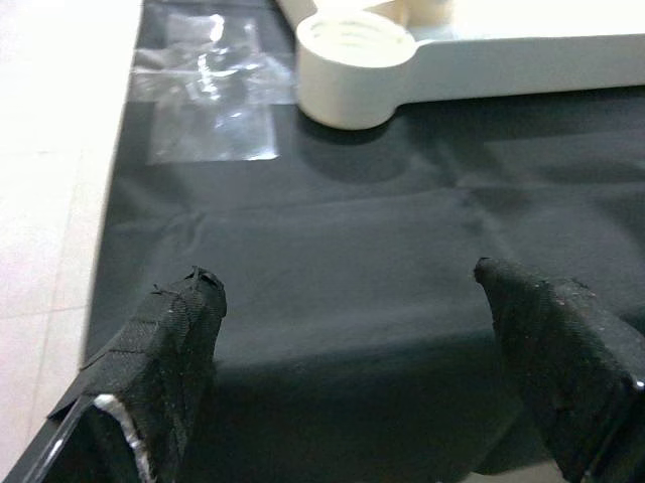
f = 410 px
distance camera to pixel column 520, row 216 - 0.185m.
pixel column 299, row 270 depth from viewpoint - 0.155m.
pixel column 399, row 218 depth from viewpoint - 0.176m.
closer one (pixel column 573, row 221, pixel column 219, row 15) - Pixel column 573, row 221.
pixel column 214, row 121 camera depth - 0.203m.
